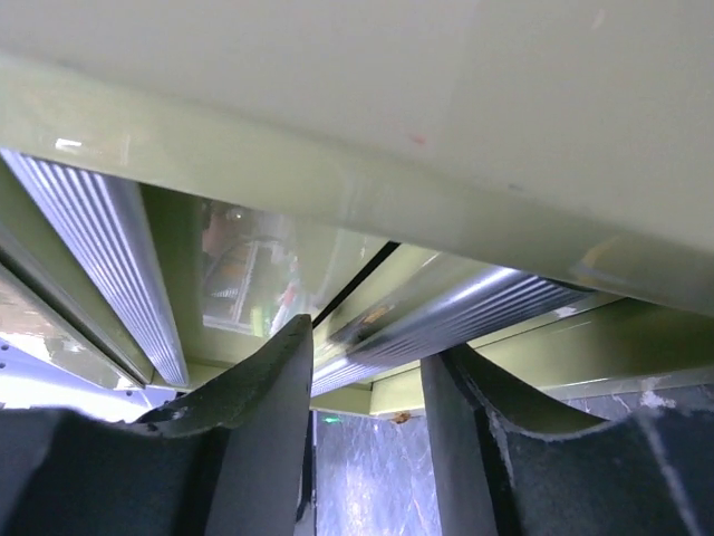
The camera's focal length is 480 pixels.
Depth estimate for the spot at (266, 40), please. Don't use digits.
Four centimetres.
Depth estimate for the spot at (105, 468), please. Don't use digits.
Four centimetres.
Depth estimate for the spot at (428, 395), please. Don't use digits.
Twelve centimetres.
Depth estimate for the spot at (664, 321), please. Don't use digits.
Eleven centimetres.
Depth estimate for the spot at (526, 285), please. Don't use digits.
Seven centimetres.
Depth estimate for the spot at (628, 420), please. Don't use digits.
Three centimetres.
Tell me the distance from the viewpoint to the spot at (640, 99). Don't use digits.
Five centimetres.
